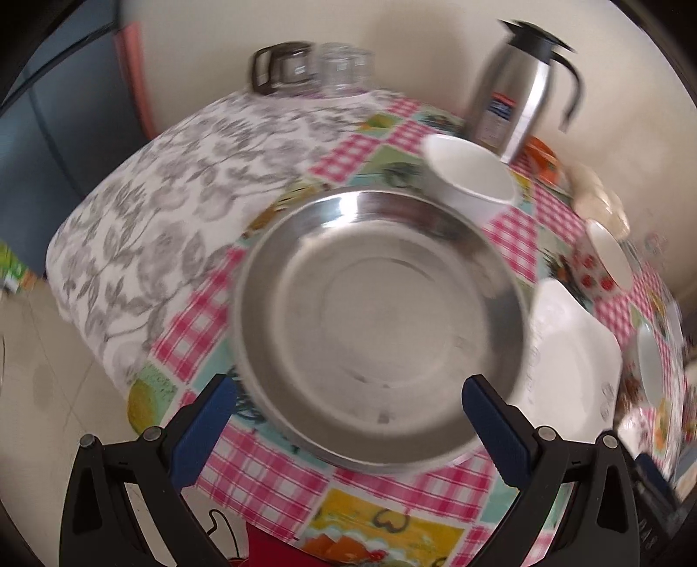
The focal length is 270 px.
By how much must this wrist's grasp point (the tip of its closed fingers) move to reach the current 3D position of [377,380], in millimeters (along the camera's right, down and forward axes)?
(22, 24, 57)

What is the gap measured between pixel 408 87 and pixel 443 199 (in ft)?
1.460

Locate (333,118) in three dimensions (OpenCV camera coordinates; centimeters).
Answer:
(-2.4, -29.4, 36.2)

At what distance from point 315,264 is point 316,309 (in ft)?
0.142

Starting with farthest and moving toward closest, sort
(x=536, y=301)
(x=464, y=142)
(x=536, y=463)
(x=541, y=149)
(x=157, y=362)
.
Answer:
(x=541, y=149), (x=464, y=142), (x=536, y=301), (x=157, y=362), (x=536, y=463)

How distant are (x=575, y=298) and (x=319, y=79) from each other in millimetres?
540

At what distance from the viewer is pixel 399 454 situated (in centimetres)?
14.8

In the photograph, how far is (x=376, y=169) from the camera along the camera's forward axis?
30.1cm

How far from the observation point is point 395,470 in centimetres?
13.4

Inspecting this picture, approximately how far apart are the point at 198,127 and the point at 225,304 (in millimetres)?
368

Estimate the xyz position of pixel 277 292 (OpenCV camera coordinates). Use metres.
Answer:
(-0.057, -0.006, 0.212)

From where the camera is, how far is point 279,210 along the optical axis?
0.836ft

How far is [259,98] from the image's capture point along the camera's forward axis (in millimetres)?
375

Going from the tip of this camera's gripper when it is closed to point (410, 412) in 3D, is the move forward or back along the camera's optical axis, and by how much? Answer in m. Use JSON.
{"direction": "forward", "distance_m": 0.048}

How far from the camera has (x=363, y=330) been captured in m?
0.206

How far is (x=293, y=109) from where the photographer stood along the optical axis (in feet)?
1.221

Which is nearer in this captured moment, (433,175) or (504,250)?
(433,175)

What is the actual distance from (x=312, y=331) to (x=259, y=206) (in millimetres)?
146

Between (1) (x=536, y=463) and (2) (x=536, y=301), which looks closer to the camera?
(1) (x=536, y=463)

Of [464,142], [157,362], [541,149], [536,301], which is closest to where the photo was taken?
[157,362]

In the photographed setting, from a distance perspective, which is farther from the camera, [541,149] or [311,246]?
[541,149]

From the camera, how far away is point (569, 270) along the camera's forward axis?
26.8cm

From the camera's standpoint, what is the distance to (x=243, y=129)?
333mm

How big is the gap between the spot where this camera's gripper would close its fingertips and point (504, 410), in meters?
0.077

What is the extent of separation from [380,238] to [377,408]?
15.2cm

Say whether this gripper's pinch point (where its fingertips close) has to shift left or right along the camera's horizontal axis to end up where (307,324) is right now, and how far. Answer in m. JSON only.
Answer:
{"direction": "left", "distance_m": 0.030}

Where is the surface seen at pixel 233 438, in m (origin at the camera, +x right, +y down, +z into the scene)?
(-0.079, 0.096, 0.156)
